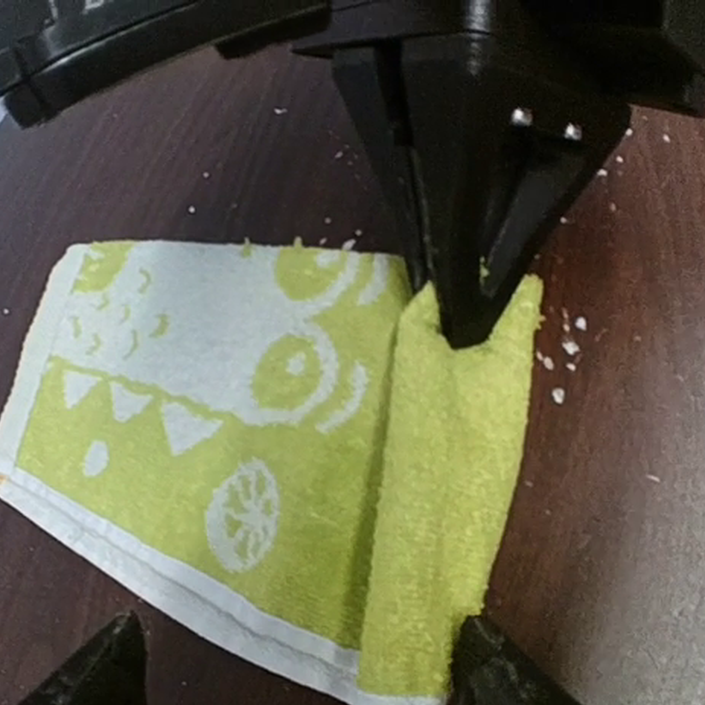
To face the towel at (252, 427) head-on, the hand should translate 1.5 cm left and 0.5 cm up.
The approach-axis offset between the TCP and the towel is 8.2 cm.
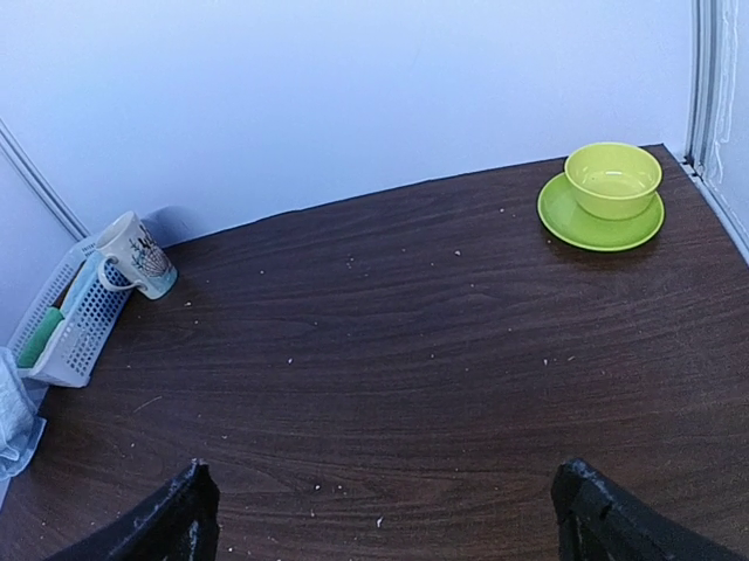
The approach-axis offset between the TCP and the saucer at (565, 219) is 34.6 cm.
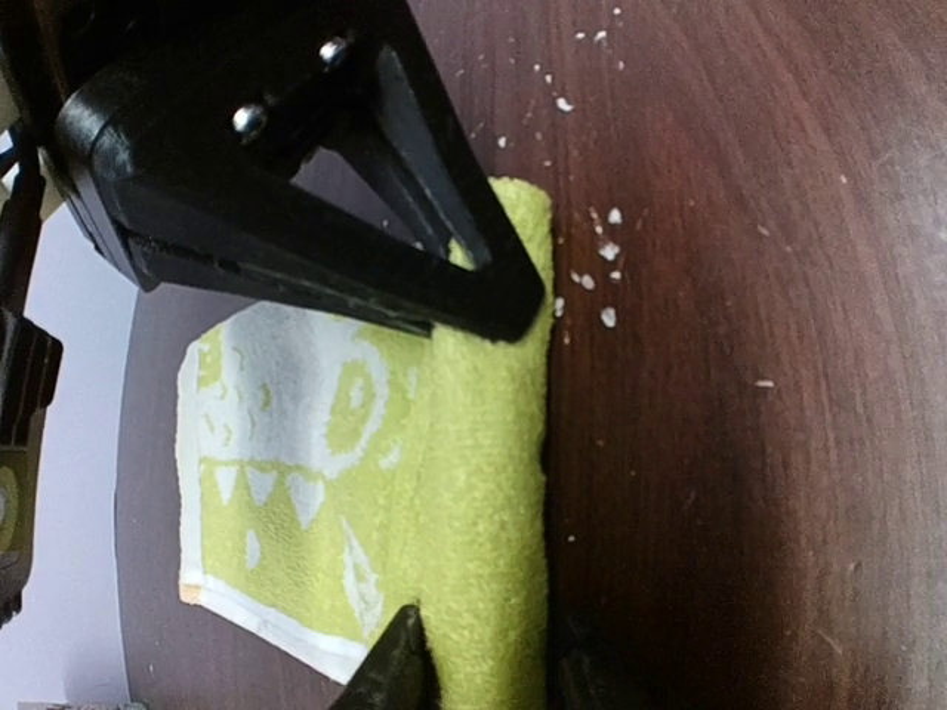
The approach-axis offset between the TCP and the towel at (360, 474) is 4.3 cm.
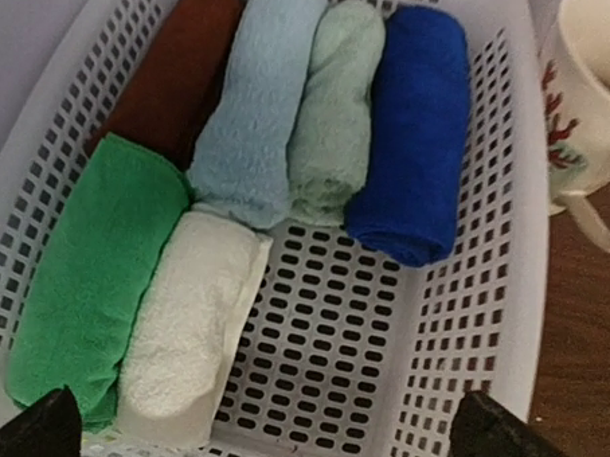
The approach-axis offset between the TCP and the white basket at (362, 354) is 12.6 cm.
